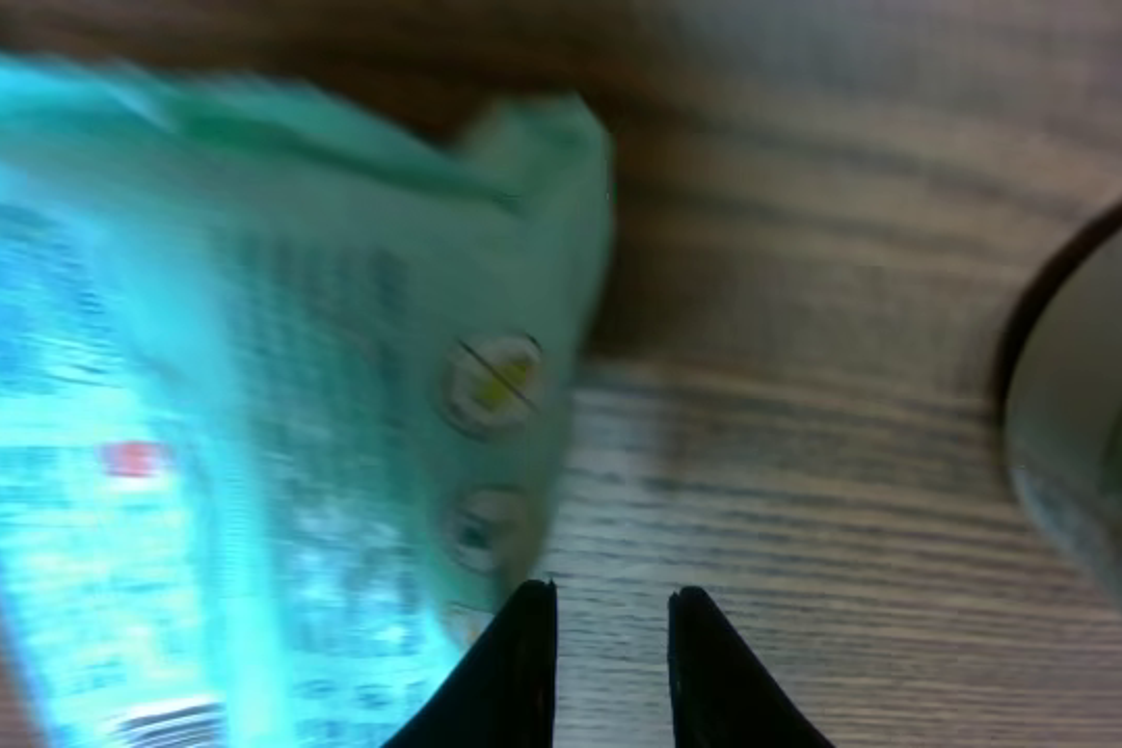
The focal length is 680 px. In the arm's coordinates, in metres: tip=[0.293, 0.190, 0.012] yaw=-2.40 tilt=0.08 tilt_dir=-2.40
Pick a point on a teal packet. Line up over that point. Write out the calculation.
Teal packet: pixel (281, 291)
Spot straight below the gripper: (609, 530)
Gap right in the picture: about -0.034 m
Gap up in the picture: about 0.050 m
Picture right, in the arm's axes = (cos(yaw), sin(yaw)) = (cos(-2.40), sin(-2.40)) = (-0.737, -0.675)
Picture up, in the arm's axes = (-sin(yaw), cos(yaw)) = (0.675, -0.737)
Move = gap right * picture right + gap up * picture up = -0.034 * (-0.737, -0.675) + 0.050 * (0.675, -0.737) = (0.059, -0.014) m
Target = tip + move = (0.293, 0.190) + (0.059, -0.014) = (0.352, 0.176) m
Length of the move = sqrt(0.059^2 + (-0.014)^2) = 0.061 m
Lined up to begin with (within 0.02 m)? 0.061 >= 0.02, so no
